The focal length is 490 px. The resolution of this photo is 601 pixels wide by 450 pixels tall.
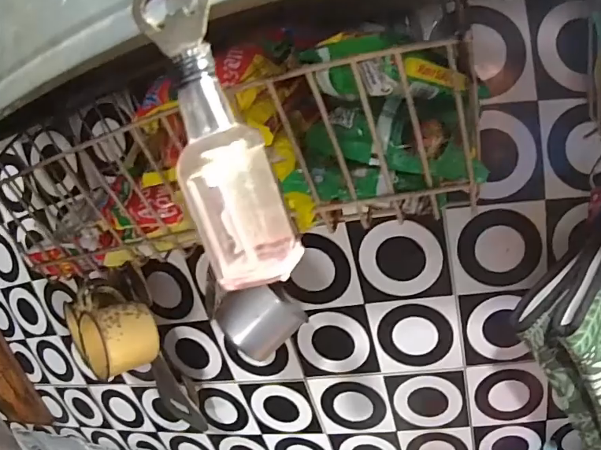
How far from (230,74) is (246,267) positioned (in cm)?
15.9

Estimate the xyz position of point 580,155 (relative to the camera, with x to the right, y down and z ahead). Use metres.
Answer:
(0.251, -0.074, 0.390)

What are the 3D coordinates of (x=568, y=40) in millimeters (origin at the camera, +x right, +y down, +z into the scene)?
(220, -172, 355)

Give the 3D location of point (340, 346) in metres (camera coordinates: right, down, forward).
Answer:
(0.045, 0.142, 0.552)

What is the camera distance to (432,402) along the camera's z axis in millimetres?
552

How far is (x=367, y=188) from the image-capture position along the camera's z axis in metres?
0.32

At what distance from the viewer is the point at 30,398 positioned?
764mm

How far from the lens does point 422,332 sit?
20.30 inches

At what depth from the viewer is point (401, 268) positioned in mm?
494

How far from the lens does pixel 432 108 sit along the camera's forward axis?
306 millimetres

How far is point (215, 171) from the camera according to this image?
0.634 ft

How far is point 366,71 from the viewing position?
27.4 cm

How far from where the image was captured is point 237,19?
1.388 feet
